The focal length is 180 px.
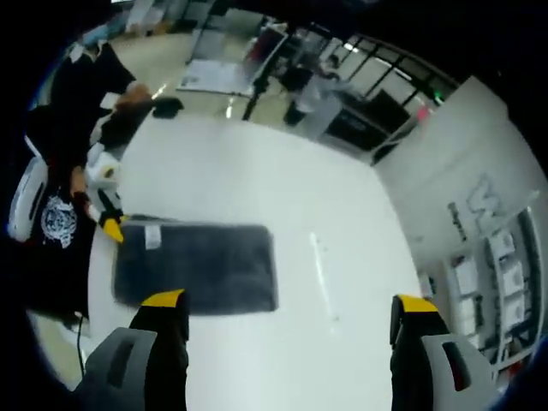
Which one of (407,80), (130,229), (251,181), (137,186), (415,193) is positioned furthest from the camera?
(407,80)

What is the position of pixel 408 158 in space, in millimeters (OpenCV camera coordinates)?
(1852, -823, 2185)

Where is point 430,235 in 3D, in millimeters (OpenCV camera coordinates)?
(2070, 304, 1964)

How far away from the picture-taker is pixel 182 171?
410 mm

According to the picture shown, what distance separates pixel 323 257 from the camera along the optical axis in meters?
0.489

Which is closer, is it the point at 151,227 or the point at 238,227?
the point at 151,227

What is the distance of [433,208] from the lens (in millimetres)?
1932

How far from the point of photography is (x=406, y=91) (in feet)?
8.493

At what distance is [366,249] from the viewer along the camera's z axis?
0.600 meters

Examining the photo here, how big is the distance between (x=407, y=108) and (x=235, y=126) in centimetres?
392.1

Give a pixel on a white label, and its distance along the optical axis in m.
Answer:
[154,236], 0.286 m

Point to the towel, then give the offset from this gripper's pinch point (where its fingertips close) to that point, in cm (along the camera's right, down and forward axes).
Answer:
(197, 265), offset (-17.6, 4.3, 17.9)

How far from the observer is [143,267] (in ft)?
0.825

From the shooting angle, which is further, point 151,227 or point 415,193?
point 415,193

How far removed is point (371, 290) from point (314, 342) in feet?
0.895

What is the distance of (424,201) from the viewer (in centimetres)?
204.9

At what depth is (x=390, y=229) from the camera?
2.503 ft

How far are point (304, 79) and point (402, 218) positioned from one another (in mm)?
2832

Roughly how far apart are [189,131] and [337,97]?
206.1cm
